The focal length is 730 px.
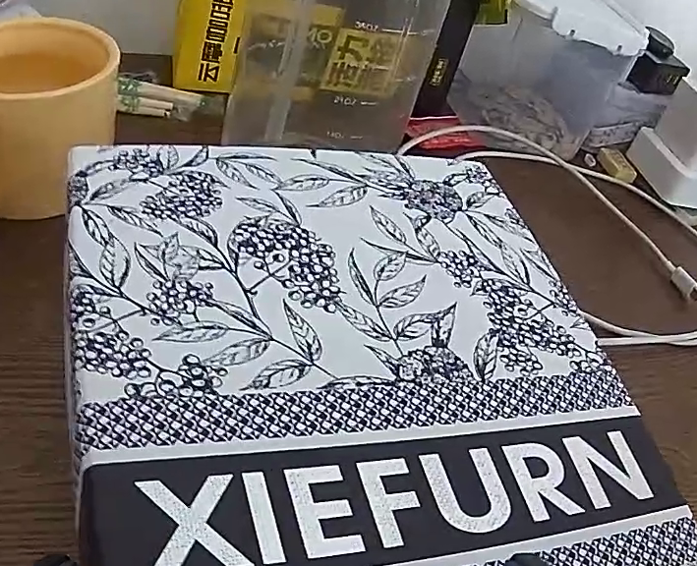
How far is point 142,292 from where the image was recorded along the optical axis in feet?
0.613

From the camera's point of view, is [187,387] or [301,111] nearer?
[187,387]

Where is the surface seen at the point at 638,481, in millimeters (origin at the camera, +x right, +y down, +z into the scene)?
(80, 51, 184)

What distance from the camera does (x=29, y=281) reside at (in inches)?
12.51

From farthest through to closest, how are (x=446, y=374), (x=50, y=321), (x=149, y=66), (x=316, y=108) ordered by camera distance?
(x=149, y=66), (x=316, y=108), (x=50, y=321), (x=446, y=374)

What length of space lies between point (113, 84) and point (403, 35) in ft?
0.474

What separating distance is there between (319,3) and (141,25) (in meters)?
0.212

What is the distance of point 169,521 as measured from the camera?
14.1 centimetres

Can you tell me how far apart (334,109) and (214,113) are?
118 millimetres

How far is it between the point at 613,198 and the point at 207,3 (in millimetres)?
319

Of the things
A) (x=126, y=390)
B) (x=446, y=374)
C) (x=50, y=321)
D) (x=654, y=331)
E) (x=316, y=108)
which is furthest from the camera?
(x=654, y=331)

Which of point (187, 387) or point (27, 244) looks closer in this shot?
point (187, 387)

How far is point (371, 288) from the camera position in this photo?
21.1 cm

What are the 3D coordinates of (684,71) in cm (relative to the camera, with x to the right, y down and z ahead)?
(28.3, -18.5, 55.7)

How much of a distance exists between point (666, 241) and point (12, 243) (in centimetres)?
43.3

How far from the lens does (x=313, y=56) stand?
357 mm

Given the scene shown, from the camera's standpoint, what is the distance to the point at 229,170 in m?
0.236

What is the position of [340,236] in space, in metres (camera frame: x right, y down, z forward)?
(-0.002, -0.014, 0.225)

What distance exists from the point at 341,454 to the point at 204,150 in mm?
122

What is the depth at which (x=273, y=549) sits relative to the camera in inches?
5.62

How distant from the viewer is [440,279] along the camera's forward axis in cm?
22.3

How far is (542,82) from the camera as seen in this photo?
510mm

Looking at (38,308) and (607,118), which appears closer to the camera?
(38,308)
